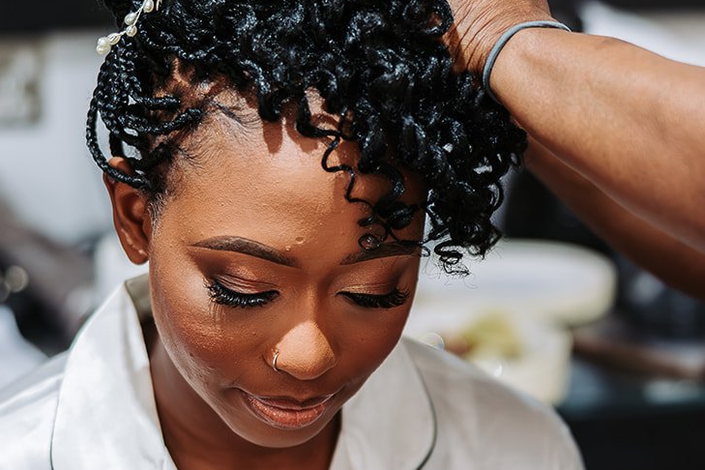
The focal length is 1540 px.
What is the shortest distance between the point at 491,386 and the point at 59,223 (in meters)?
1.10

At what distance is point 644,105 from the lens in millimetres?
855

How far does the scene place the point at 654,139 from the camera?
33.5 inches

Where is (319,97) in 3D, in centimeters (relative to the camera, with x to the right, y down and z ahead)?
(-2, -9, 100)

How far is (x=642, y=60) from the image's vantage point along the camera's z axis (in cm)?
87

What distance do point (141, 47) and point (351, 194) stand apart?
172mm

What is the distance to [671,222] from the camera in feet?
2.84

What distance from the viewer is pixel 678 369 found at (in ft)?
6.11

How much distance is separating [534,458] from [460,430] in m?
0.07

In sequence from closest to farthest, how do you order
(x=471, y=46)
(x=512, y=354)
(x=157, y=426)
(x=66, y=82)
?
(x=471, y=46) → (x=157, y=426) → (x=512, y=354) → (x=66, y=82)

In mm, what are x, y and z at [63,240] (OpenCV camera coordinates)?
(-411, 8, 2225)

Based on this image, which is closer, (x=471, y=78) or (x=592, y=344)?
(x=471, y=78)

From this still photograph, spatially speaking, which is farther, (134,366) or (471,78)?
(134,366)

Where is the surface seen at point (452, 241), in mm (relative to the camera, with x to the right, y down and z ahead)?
(70, 4, 1074)

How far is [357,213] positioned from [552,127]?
0.56ft

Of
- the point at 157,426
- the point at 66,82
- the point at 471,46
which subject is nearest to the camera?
the point at 471,46

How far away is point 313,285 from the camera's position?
1.03m

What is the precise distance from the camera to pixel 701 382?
185 cm

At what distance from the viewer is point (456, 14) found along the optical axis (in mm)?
961

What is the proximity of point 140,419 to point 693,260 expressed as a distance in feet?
1.64

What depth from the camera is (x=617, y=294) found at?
6.80 feet

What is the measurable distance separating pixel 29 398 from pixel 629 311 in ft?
3.31
